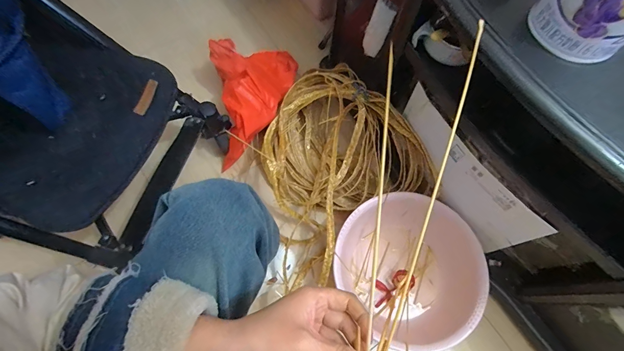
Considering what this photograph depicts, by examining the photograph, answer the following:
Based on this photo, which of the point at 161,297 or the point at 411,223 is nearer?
the point at 161,297

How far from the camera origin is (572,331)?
679mm

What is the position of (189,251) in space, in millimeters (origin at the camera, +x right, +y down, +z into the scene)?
(-133, 83, 343)

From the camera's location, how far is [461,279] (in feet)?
2.53

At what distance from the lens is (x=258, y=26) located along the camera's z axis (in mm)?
1275

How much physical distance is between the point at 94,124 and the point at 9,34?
0.19m

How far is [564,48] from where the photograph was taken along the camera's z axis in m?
0.42

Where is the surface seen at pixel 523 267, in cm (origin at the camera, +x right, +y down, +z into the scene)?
(51.0, 22.2, 75.7)

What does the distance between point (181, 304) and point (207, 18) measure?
1.20m

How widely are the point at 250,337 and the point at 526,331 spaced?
2.625ft

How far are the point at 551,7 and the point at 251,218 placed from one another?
474mm

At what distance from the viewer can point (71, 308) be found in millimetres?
307

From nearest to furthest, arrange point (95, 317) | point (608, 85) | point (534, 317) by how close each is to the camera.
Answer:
1. point (95, 317)
2. point (608, 85)
3. point (534, 317)

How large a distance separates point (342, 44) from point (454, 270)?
2.262 ft

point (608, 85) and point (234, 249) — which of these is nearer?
point (234, 249)

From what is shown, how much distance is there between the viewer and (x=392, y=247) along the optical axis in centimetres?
87.3

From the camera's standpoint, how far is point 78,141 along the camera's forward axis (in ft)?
1.84

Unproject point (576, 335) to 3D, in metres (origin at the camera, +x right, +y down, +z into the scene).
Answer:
(0.570, 0.345, 0.678)

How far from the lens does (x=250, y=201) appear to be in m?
0.39

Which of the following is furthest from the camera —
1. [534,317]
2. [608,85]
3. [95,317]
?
[534,317]

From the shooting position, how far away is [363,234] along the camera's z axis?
0.86 m

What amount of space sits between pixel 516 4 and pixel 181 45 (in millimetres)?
910

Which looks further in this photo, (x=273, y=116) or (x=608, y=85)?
(x=273, y=116)
